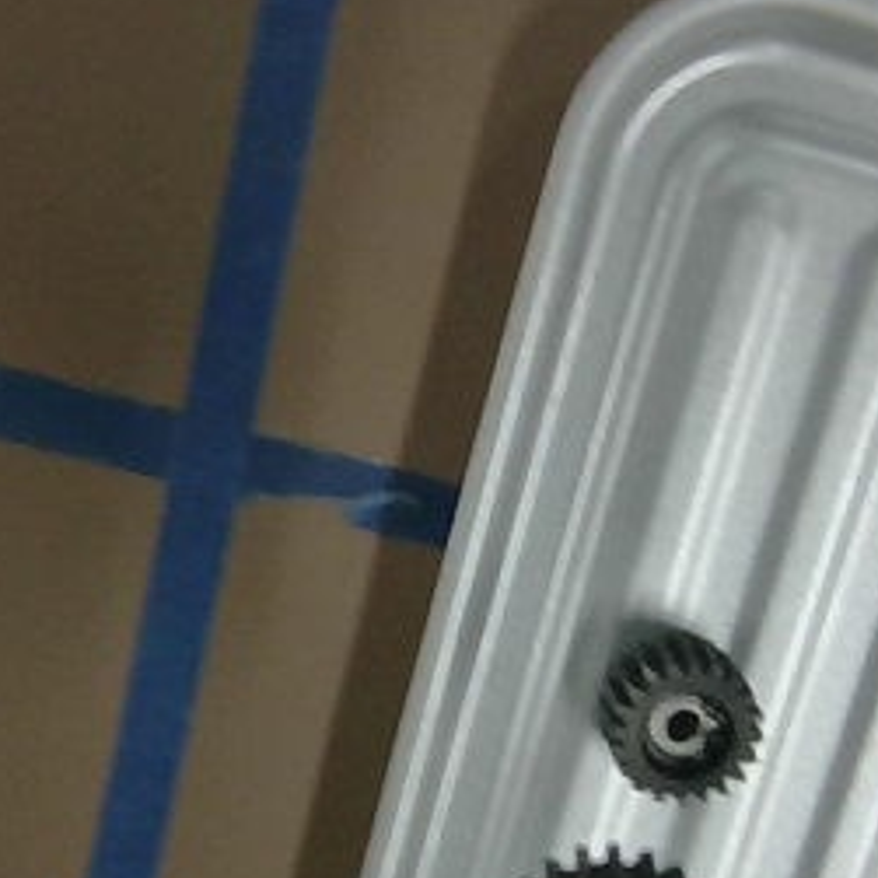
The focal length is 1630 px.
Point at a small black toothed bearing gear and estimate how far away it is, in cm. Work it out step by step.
Position in the image: (680, 722)
Endpoints: (640, 639), (715, 789)
Span in the image = sqrt((715 - 640)**2 + (789 - 639)**2) = 168 px
True span ~ 2.2 cm
Distance = focal length * true span / span in the image = 1630 * 2.2 / 168 = 21.3 cm
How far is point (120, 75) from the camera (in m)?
0.208
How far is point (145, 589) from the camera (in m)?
0.224
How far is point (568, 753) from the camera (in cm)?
23.0
